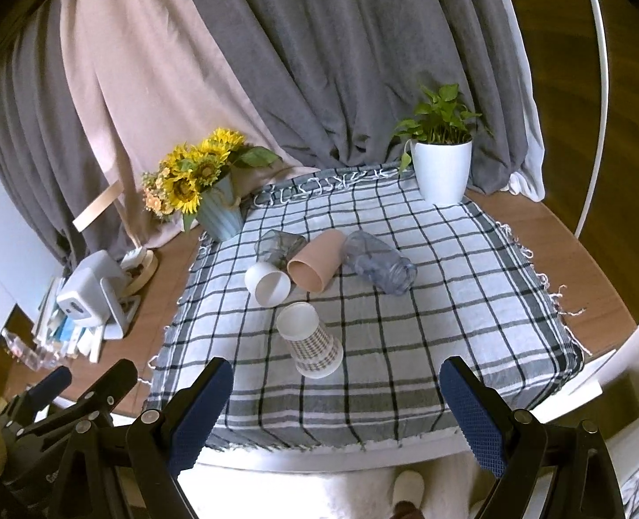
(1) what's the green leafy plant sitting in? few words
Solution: a white pot
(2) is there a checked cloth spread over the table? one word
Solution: Yes
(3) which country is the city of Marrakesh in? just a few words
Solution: Morocco
(4) Distance of the houndstooth paper cup at (310,341) from the lens?
Solution: About 12.1 inches
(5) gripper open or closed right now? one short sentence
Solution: The gripper is open.
